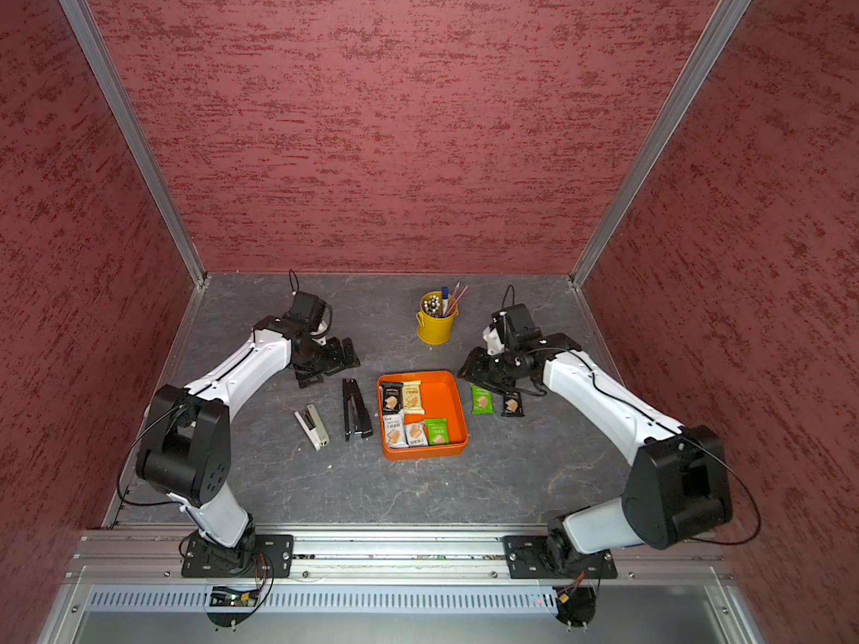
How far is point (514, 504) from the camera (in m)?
0.824
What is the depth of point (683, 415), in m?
0.854
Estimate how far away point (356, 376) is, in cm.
101.0
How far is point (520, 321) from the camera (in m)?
0.697
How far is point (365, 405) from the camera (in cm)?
94.2
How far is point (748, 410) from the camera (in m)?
0.712
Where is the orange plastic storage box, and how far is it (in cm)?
(422, 412), 94.0 cm
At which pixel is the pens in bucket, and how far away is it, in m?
(442, 306), 1.045 m
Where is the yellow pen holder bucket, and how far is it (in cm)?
(433, 331), 104.1 cm
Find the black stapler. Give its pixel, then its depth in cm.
(357, 420), 91.3 cm
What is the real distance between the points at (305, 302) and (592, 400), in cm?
48.7
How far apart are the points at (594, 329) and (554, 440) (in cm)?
43.7
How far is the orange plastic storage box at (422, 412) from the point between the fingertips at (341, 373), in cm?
21.8
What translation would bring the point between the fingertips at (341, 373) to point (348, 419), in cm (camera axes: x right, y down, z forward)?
1.5, 10.8, 2.0
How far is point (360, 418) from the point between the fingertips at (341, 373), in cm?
11.6
